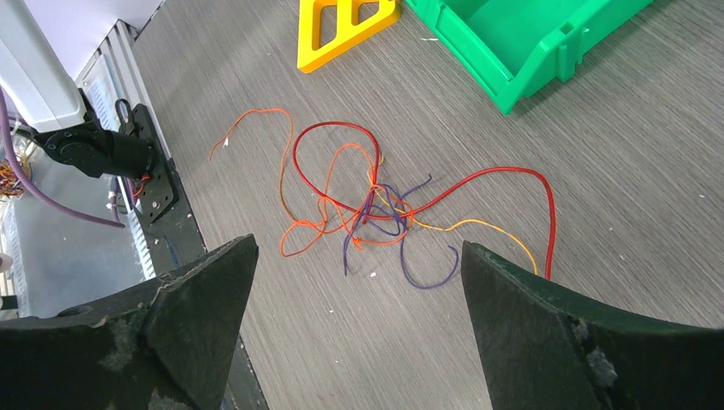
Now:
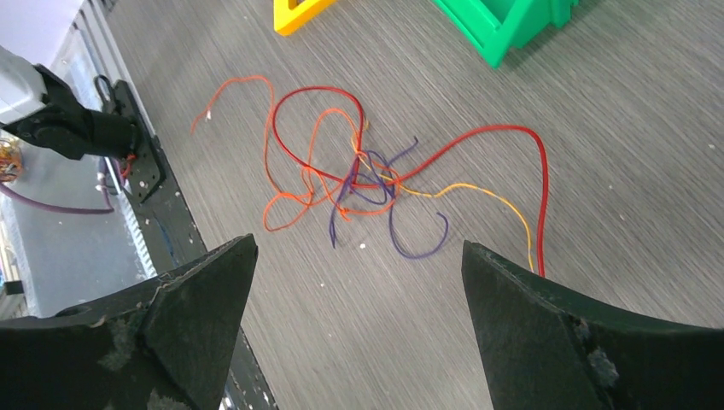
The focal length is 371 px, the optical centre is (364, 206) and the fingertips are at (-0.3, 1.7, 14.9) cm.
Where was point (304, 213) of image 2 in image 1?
[316, 241]
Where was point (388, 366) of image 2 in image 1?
[394, 394]
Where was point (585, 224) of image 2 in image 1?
[587, 262]
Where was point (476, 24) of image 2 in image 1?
[490, 75]
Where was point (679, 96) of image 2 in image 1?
[671, 150]
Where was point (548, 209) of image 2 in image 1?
[555, 245]
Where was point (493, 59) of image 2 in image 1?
[504, 107]
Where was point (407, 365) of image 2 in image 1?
[413, 393]
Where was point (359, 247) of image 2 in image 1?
[370, 275]
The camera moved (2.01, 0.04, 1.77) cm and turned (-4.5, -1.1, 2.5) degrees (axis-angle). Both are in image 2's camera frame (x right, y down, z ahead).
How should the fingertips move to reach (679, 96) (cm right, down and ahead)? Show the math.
Same point in image 1: (671, 150)
Lens distortion: small
With the camera's turn undone = (671, 150) rotated by (4.5, 1.1, -2.5) degrees = (685, 105)
Shift in y = 105 - 96 = 9 px, too small to triangulate
Depth by eye ≈ 23.9 cm
Right of the camera ≈ 20.6 cm
Down from the camera ≈ -7.2 cm
Offset = (right, down, depth) - fingertips = (20.6, -7.2, 23.9) - (-0.3, 1.7, 14.9) = (20.9, -8.9, 9.0) cm
Between the fingers? no
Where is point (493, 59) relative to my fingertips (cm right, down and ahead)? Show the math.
Same point in image 1: (504, 107)
Lens distortion: small
With the camera's turn undone = (504, 107) rotated by (4.5, 1.1, -2.5) degrees = (511, 68)
Shift in x = 511 - 493 = 18 px
Pixels from centre = 511 - 364 = 147 px
Depth = (focal length × move right - pixels from centre × move ahead) / shift = (371 × 2.01 - 147 × 1.77) / 18 = (745.71 - 260.19) / 18 = 485.52 / 18 = 27.0 cm
Right of the camera ≈ 9.5 cm
Down from the camera ≈ -10.8 cm
Offset = (right, down, depth) - fingertips = (9.5, -10.8, 27.0) - (-0.3, 1.7, 14.9) = (9.8, -12.5, 12.1) cm
Between the fingers? no
